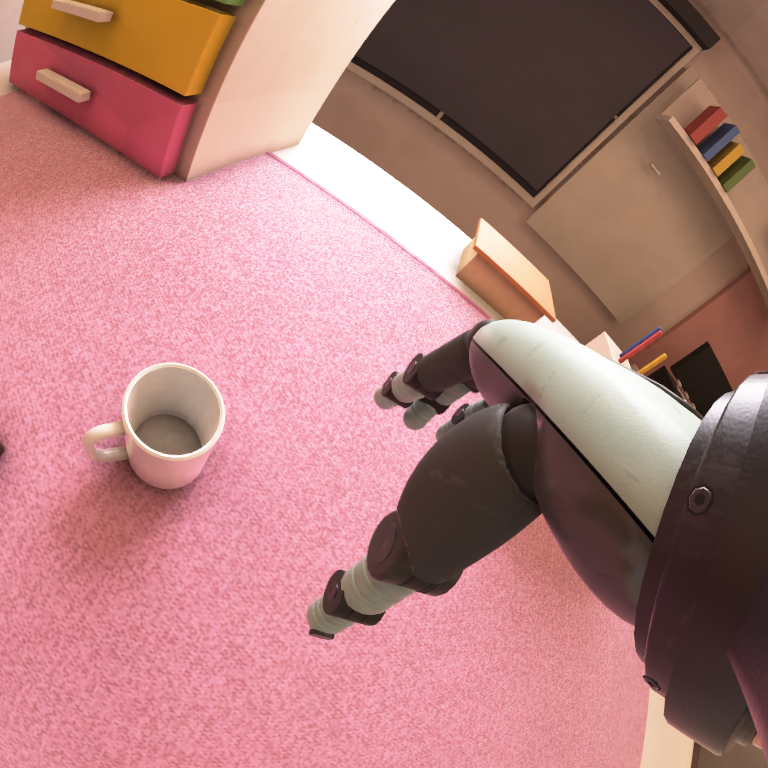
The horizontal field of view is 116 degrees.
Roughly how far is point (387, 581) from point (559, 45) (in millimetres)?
2430

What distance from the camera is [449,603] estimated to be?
15.06 inches

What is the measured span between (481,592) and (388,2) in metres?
1.05

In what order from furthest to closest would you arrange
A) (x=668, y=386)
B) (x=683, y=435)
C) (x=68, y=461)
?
(x=668, y=386)
(x=68, y=461)
(x=683, y=435)

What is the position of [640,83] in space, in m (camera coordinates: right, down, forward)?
(1.418, -1.662, 1.270)

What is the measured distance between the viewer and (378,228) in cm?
73.5

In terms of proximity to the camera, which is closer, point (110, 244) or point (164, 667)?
point (164, 667)

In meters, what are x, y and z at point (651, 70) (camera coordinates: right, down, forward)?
(1.474, -1.728, 1.187)

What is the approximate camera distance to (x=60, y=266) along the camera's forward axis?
1.012 feet

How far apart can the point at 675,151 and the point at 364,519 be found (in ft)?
8.31

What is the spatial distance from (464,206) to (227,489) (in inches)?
93.53

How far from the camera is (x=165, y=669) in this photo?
0.665 feet

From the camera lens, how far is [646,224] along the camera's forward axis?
1818 millimetres

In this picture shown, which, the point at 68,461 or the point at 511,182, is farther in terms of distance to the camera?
the point at 511,182

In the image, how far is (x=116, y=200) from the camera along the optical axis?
397mm

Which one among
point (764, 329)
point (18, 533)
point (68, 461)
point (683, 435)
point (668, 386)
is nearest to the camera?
point (683, 435)

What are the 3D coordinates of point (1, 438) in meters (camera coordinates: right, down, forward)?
(-0.332, 0.047, 0.206)

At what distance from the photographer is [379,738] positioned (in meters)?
0.25

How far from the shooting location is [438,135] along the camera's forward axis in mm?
1960

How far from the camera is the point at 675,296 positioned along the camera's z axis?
2.10 m

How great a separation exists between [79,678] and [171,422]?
0.812ft

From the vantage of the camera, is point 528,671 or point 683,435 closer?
point 683,435

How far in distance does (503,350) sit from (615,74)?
7.916 feet
